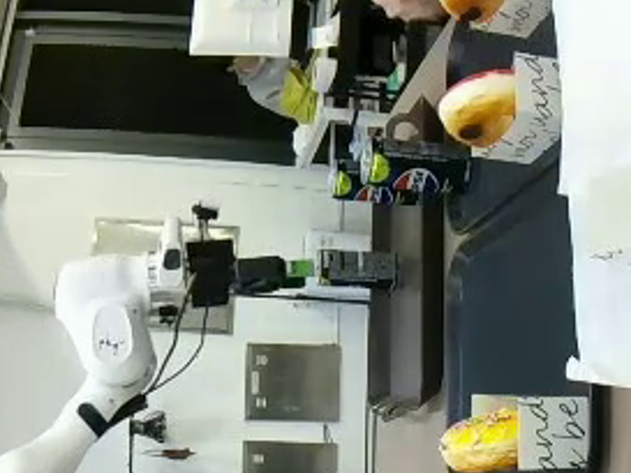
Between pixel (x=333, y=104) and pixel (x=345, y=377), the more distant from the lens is pixel (x=345, y=377).
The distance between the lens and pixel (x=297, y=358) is 3.41 metres.
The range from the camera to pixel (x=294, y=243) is 3.63 metres.
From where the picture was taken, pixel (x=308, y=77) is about 2.90 metres away.
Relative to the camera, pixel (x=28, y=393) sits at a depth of 3.32 metres.
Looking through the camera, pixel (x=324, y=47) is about 2.83 metres away.
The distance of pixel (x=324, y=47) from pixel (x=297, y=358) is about 1.29 metres.
